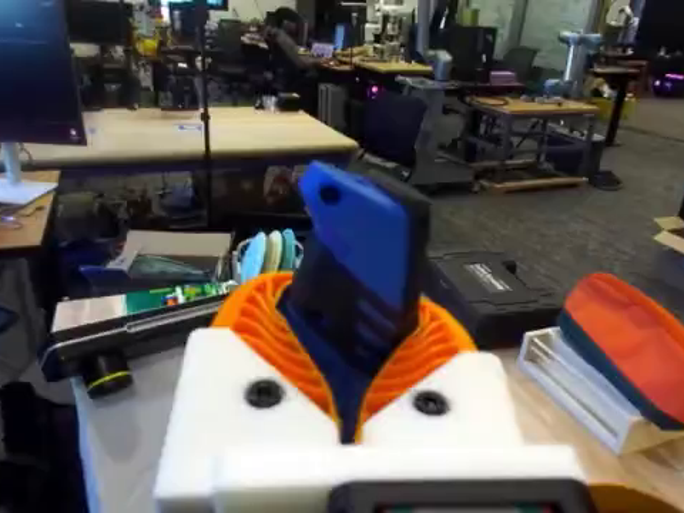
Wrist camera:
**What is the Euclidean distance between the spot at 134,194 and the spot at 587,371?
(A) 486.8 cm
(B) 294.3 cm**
B

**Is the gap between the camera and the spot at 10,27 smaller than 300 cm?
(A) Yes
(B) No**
A

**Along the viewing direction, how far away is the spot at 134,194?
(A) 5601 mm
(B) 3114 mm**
B

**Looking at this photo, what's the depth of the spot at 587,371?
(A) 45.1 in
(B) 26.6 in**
B

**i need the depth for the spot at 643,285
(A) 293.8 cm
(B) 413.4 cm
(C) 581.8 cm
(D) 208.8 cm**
A

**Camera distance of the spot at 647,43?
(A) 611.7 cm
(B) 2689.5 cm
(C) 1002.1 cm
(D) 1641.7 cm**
A

